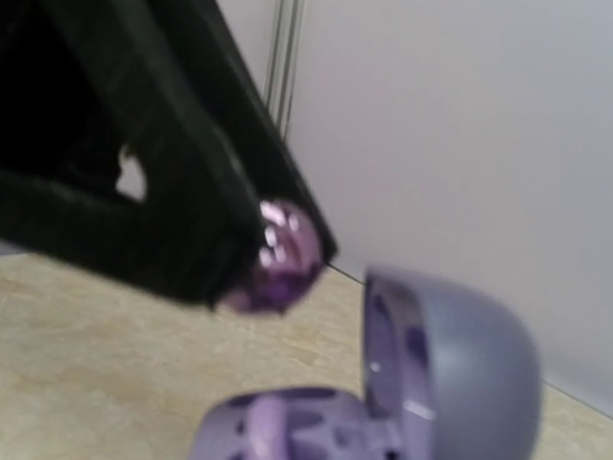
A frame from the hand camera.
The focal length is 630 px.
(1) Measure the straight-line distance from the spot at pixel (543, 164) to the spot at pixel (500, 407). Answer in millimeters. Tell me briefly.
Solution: Just about 613 millimetres.
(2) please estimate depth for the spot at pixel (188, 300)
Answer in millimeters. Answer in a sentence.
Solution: I'd estimate 78 millimetres.
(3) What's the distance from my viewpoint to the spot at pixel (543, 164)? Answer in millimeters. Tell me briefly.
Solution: About 640 millimetres from the camera.
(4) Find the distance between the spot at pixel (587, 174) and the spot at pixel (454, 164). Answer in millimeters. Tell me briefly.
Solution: Looks like 167 millimetres.
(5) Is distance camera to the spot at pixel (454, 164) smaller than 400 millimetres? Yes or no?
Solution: No
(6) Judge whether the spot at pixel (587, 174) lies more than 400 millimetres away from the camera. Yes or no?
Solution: Yes
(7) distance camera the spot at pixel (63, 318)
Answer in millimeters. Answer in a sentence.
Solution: It's roughly 585 millimetres from the lens.
